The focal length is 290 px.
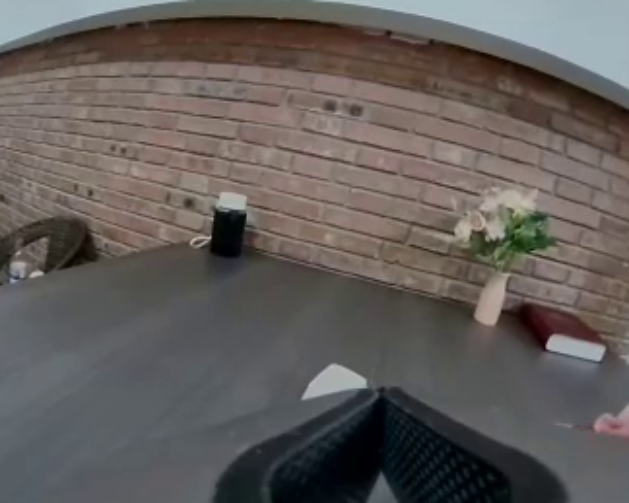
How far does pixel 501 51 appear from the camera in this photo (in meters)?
0.531

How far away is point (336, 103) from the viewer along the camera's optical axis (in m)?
0.743

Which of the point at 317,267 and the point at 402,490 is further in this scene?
the point at 317,267

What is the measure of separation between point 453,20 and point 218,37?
0.707 metres

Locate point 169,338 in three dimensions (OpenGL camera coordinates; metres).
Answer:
(-0.195, -0.115, -0.377)

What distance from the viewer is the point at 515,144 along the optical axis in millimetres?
625

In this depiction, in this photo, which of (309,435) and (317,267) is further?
(317,267)

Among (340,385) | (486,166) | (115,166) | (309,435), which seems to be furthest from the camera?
(115,166)

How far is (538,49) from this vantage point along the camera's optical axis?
45.7 centimetres

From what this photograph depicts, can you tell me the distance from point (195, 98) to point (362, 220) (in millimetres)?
658

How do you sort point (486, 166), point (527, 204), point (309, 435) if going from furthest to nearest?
point (486, 166), point (527, 204), point (309, 435)

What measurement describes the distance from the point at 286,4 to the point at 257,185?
0.497 meters

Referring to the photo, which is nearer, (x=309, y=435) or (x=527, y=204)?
(x=309, y=435)

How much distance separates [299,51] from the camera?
745 mm

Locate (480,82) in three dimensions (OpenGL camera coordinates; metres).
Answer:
(0.425, 0.457, -0.623)

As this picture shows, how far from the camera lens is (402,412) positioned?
9.0 cm

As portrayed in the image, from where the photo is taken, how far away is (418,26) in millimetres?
568

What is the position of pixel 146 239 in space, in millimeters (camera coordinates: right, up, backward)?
(-586, 37, -985)

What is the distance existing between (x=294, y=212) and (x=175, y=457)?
26.57 inches

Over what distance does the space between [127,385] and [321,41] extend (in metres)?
0.879

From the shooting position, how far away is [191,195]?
909 mm

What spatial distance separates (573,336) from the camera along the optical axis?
0.468 meters

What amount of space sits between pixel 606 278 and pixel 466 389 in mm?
691
